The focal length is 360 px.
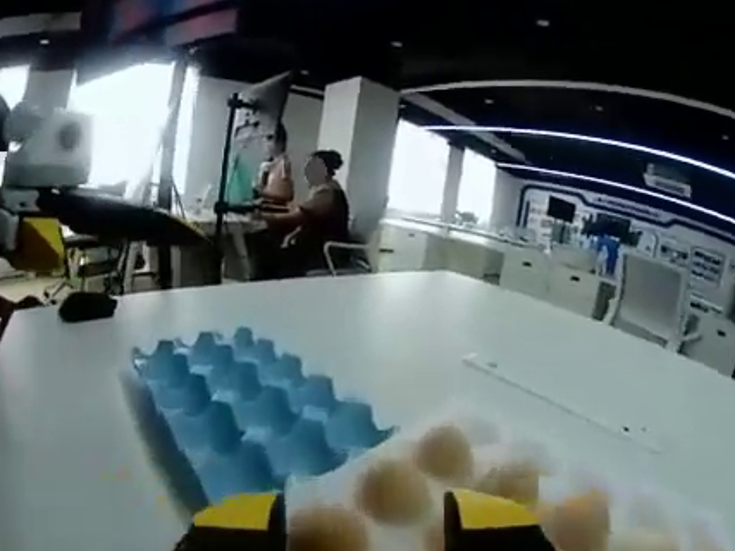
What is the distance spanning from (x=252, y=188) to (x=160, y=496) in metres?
1.820

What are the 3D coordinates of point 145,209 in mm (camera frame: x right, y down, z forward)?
(-176, -59, 248)

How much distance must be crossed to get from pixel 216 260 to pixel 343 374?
1736mm

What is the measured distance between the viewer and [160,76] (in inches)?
128.61

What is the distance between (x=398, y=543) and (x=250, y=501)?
100 millimetres

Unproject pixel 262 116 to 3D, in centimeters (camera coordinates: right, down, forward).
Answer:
(-53.6, -84.5, 170.7)

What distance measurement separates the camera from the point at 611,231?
4.702 meters

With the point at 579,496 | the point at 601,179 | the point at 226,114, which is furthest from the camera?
the point at 601,179

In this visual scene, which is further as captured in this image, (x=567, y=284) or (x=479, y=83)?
(x=479, y=83)

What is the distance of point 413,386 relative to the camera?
379 mm

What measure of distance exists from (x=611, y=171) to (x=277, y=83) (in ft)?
21.075

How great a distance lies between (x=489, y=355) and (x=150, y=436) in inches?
17.49

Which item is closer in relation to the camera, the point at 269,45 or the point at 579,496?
the point at 579,496

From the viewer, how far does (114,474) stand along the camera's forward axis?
177 mm

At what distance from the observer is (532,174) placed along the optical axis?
6473mm

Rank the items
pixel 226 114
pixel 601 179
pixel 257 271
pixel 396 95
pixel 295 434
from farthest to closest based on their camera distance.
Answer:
pixel 601 179 > pixel 396 95 > pixel 226 114 > pixel 257 271 > pixel 295 434

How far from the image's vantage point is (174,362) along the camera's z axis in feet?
0.954

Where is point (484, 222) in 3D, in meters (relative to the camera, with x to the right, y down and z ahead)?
(2.168, -1.019, 6.480)

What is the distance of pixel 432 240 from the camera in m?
3.354

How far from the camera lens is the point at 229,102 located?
1695mm

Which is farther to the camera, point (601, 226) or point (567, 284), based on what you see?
point (601, 226)

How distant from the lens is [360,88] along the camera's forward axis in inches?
165.96

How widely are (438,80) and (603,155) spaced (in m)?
3.372
